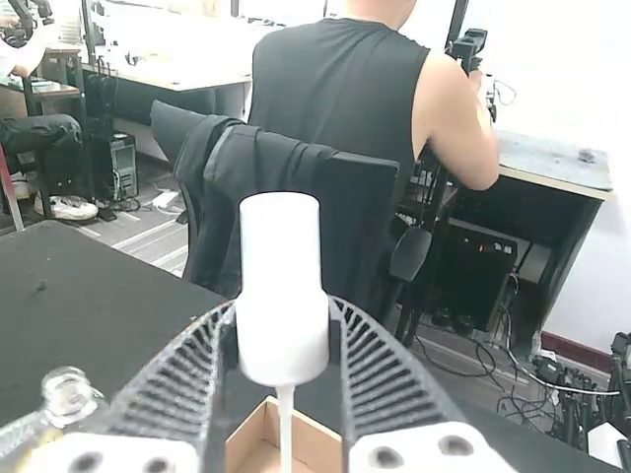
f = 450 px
**quick check: the jacket located at (286, 169) or the held bottle located at (62, 399) closer to cam?
[A] the jacket [B] the held bottle**
B

**How much more distant than the point at (581, 419) is the point at (526, 93)?
[A] 0.6 m [B] 0.3 m**
B

**What's the z-distance of the point at (93, 186) from the camera?
[A] 4.1 m [B] 8.6 m [C] 0.9 m [D] 2.0 m**
D

**Do you think the point at (105, 132) or the point at (516, 403) is closer to the camera?
[A] the point at (516, 403) [B] the point at (105, 132)**
A

**Tell me which of the point at (455, 295) and the point at (276, 105) is more distant from the lens.
[A] the point at (455, 295) [B] the point at (276, 105)**
A

**Q: distance between the jacket located at (286, 169) and the held bottle located at (62, 399)?
[A] 0.4 m [B] 0.6 m [C] 0.3 m**
A

**what's the real distance the point at (105, 132) to the point at (455, 295)
[A] 1.6 m [B] 2.8 m**
A

